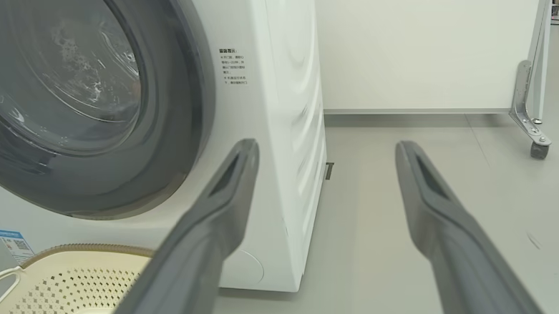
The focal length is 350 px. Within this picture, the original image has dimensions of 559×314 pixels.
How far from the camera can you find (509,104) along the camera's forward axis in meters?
0.966

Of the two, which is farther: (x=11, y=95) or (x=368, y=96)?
(x=368, y=96)

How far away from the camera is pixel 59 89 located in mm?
518

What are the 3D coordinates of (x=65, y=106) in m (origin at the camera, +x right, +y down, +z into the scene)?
(-0.309, -0.075, 0.529)

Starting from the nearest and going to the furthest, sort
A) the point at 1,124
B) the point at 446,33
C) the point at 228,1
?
1. the point at 228,1
2. the point at 1,124
3. the point at 446,33

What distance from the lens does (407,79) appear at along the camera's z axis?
97.2 centimetres

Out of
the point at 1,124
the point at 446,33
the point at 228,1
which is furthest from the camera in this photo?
the point at 446,33

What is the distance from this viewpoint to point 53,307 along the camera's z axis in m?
0.638

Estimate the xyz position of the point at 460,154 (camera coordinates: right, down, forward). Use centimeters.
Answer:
(49.5, -0.6, 93.5)

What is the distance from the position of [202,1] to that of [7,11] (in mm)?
282

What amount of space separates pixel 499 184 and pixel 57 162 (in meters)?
0.888

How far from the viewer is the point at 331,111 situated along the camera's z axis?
3.515 ft

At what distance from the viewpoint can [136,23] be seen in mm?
386

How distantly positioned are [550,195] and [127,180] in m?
0.859

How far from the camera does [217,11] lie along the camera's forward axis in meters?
0.376

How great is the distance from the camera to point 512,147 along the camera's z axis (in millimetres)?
928

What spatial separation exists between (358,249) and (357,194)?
0.164 meters

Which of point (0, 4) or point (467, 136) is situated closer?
point (0, 4)

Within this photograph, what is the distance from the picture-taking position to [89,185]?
521 millimetres

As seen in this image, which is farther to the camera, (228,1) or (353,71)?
(353,71)

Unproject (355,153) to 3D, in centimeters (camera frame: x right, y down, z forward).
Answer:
(21.4, -1.1, 99.7)

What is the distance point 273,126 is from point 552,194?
0.709 meters

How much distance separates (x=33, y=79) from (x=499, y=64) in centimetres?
104.5
